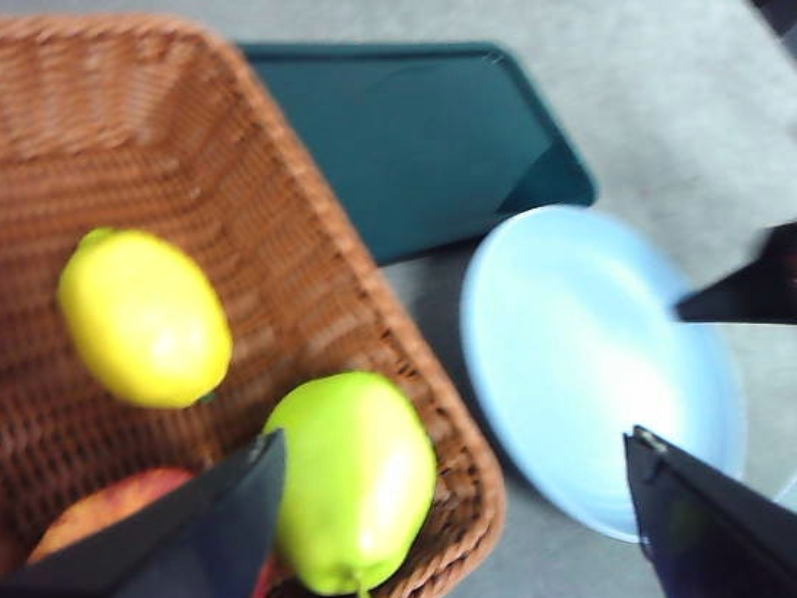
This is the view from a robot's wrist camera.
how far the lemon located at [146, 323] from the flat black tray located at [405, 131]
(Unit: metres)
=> I'd say 0.257 m.
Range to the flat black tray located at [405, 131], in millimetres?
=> Looks like 453 mm.
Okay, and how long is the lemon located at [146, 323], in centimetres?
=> Around 8.0 cm long.
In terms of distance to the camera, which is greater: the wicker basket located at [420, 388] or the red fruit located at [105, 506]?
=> The wicker basket is more distant.
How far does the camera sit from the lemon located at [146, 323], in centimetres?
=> Maybe 24.6 cm.
